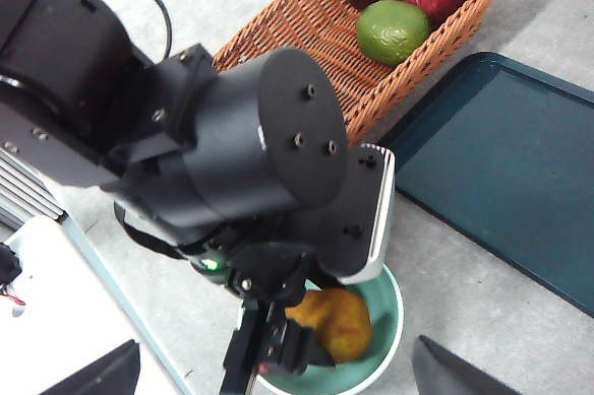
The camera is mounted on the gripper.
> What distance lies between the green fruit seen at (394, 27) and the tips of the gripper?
The fingertips are 38.1 centimeters from the green fruit seen at (394, 27).
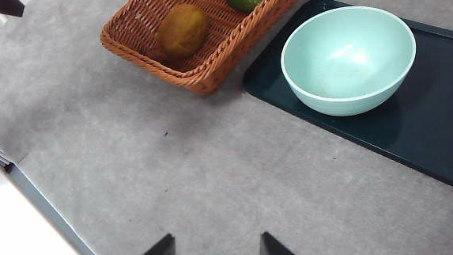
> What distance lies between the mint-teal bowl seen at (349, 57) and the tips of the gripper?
The fingertips are 33.2 centimeters from the mint-teal bowl.
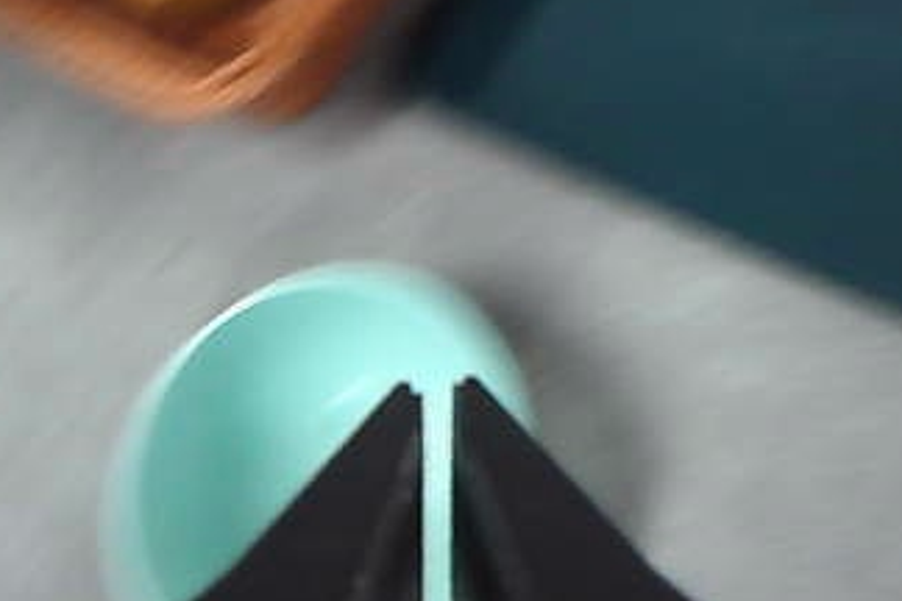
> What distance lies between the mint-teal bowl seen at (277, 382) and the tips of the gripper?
The fingertips are 28.5 centimeters from the mint-teal bowl.
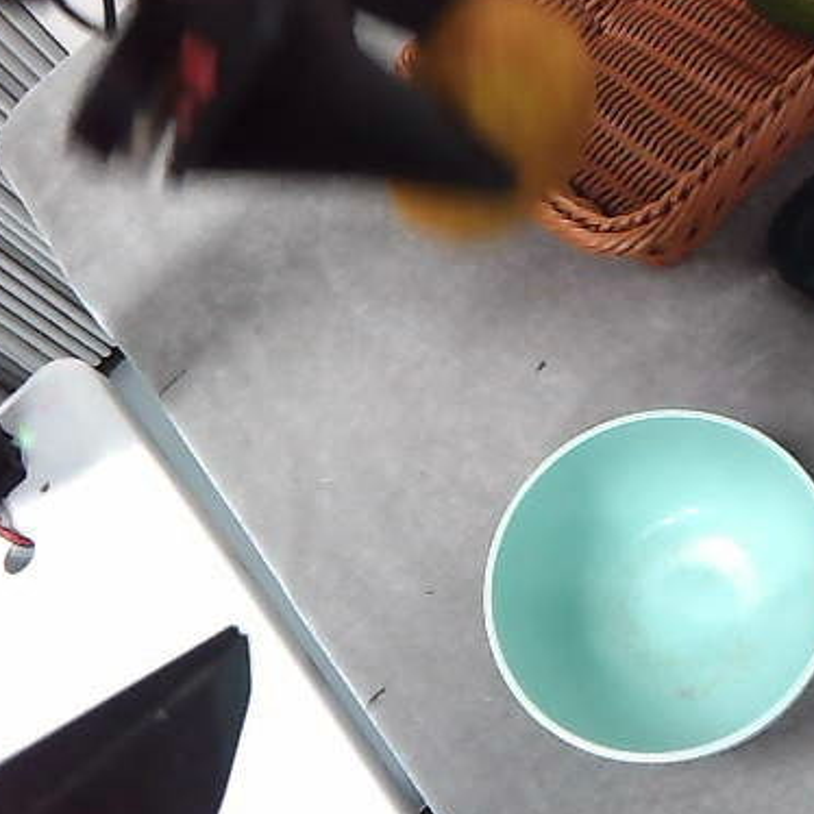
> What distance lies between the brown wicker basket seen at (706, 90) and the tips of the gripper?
The fingertips are 40.3 centimeters from the brown wicker basket.
